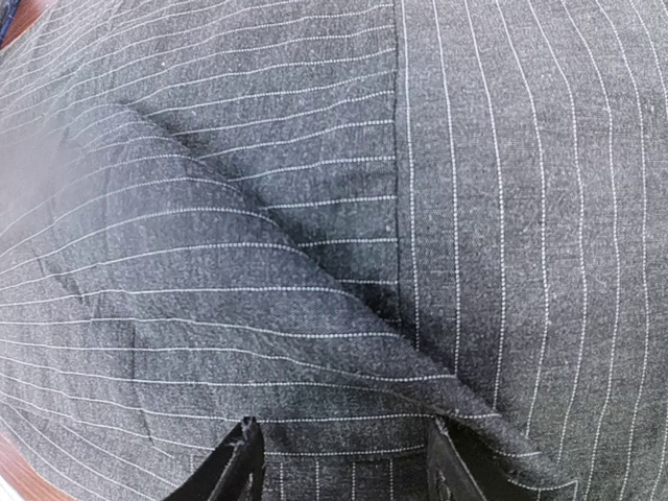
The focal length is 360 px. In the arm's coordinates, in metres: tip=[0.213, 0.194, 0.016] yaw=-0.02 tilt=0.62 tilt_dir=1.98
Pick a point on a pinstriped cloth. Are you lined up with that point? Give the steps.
Pinstriped cloth: at (312, 209)
Going straight down, the gripper lands at: (344, 437)
Gap right in the picture: about -0.008 m
Gap up in the picture: about 0.067 m
Picture right, in the arm's axes = (cos(yaw), sin(yaw)) = (cos(-0.02), sin(-0.02)) = (1.000, -0.020)
Picture up, in the arm's axes = (-sin(yaw), cos(yaw)) = (0.020, 1.000)
Move = gap right * picture right + gap up * picture up = -0.008 * (1.000, -0.020) + 0.067 * (0.020, 1.000) = (-0.007, 0.067) m
New position = tip + move = (0.213, 0.194) + (-0.007, 0.067) = (0.206, 0.261) m
Distance to move = sqrt((-0.007)^2 + 0.067^2) = 0.067 m
Lined up (within 0.02 m)? 0.067 >= 0.02, so no
